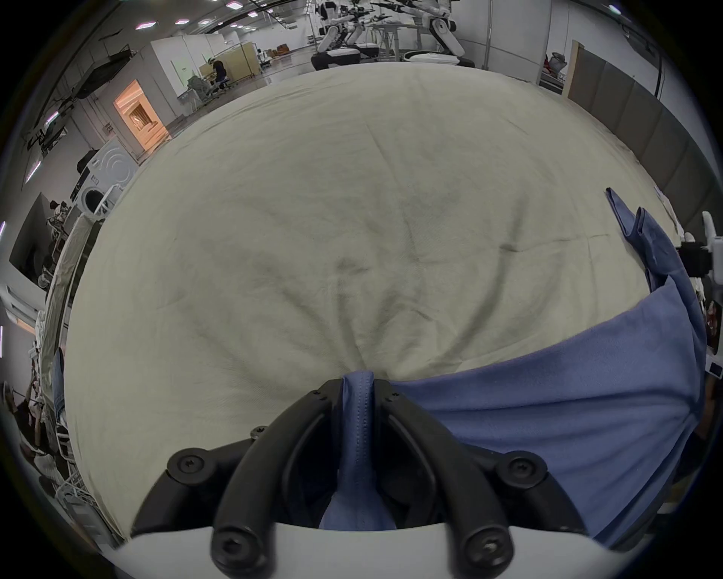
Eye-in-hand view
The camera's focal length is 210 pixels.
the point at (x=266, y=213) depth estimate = 14.8 centimeters.
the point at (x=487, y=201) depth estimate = 12.8 centimeters.
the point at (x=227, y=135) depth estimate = 26.0 centimeters.
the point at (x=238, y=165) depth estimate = 19.4 centimeters.
